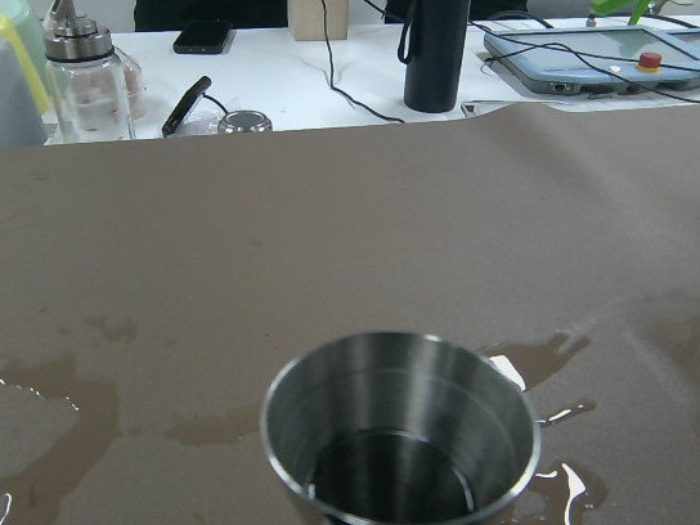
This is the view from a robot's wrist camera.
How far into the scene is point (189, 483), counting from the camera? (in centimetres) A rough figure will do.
Maybe 25 centimeters.

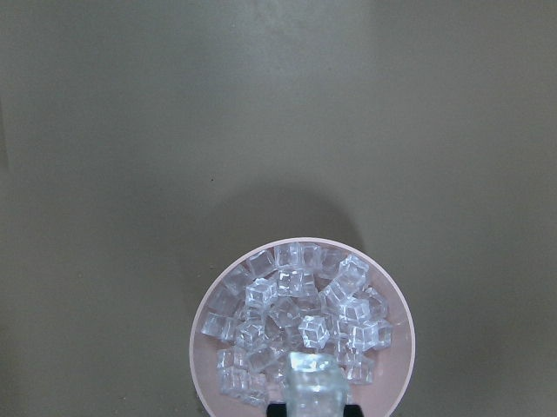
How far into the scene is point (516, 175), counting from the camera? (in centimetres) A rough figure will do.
Maybe 45 centimeters.

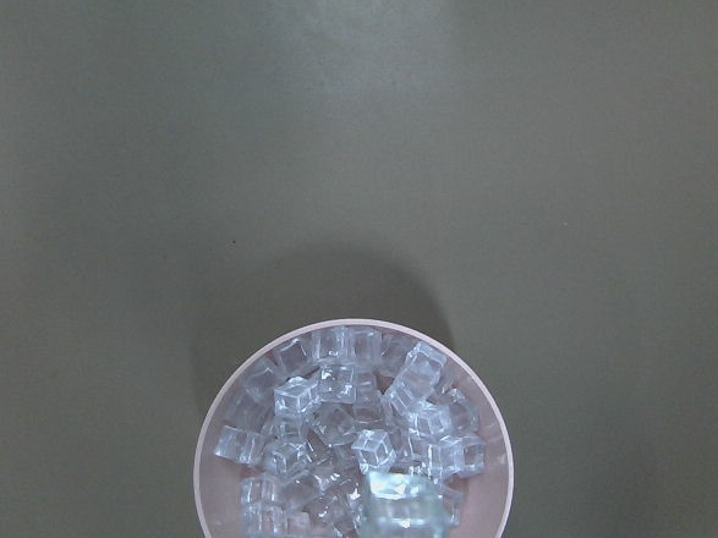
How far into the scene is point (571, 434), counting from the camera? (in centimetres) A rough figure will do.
Maybe 45 centimeters.

